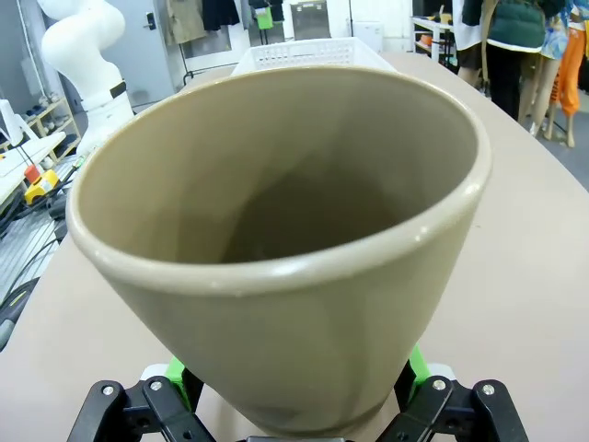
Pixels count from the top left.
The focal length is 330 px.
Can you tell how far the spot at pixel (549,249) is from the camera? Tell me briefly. 8.9 inches, roughly.
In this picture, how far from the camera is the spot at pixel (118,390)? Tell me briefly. Somewhere near 3.3 inches.
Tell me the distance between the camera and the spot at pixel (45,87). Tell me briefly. 102.3 inches from the camera.
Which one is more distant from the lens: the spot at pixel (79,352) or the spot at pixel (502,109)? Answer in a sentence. That's the spot at pixel (502,109).
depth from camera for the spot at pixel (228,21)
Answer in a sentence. The spot at pixel (228,21) sits about 125.7 inches away.
